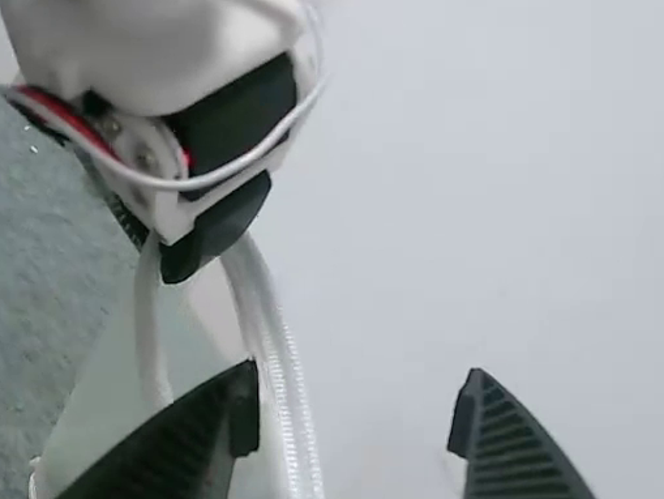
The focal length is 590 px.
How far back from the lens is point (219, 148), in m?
Approx. 0.126 m.
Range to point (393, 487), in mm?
Approx. 458 mm.
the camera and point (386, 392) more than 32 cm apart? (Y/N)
Y.
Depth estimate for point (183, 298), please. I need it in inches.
Approx. 21.5 in.
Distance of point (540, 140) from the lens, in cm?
Approx. 46.1 cm.
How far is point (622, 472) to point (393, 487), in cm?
Approx. 16.2 cm.
